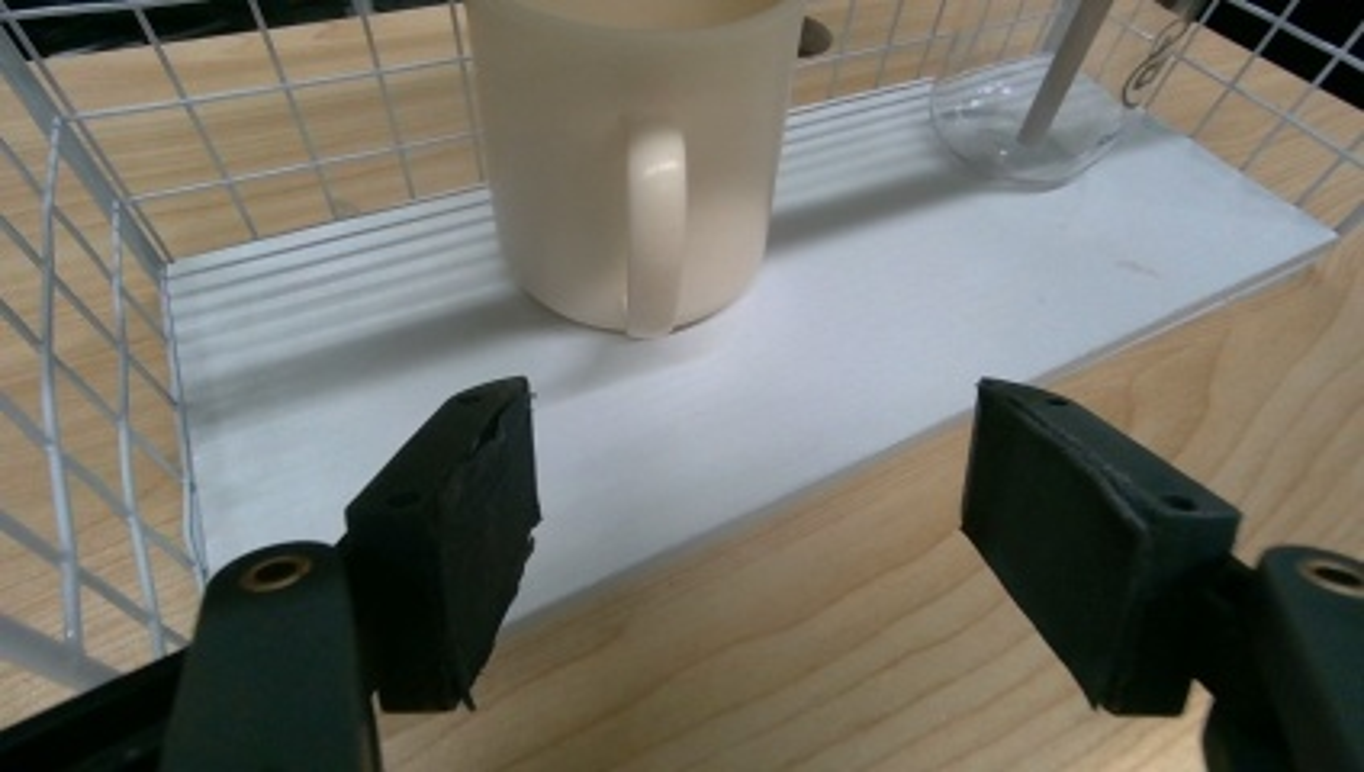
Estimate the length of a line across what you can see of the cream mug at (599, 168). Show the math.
Physical span ≈ 7.4 cm
Edge pixels: (487, 168), (773, 168)
Span in the image = 773 - 487 = 286 px
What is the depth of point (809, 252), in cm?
23.6
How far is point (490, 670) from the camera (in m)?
0.17
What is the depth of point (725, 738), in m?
0.16
